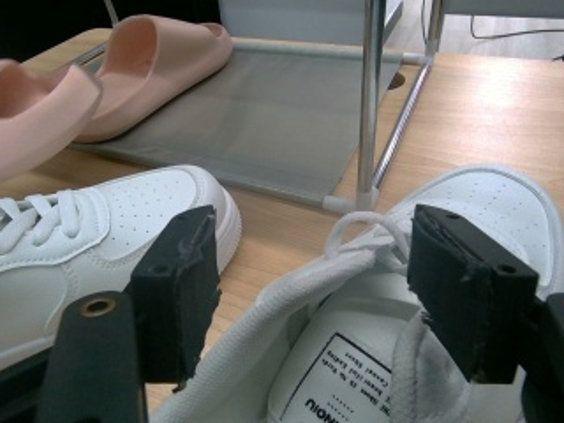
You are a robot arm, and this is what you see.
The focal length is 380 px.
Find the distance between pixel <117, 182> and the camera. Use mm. About 242 mm from the camera.
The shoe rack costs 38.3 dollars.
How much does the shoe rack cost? 38.3 dollars
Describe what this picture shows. A black two-jawed gripper is held over a pair of white sneakers on a wooden surface, with pink slippers and a grey rack with metal poles behind them.
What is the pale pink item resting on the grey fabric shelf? It is a slip-on slipper.
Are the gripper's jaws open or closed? Open, spread apart
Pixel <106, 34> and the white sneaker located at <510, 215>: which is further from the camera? I think pixel <106, 34>.
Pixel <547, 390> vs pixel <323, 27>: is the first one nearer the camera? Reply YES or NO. YES
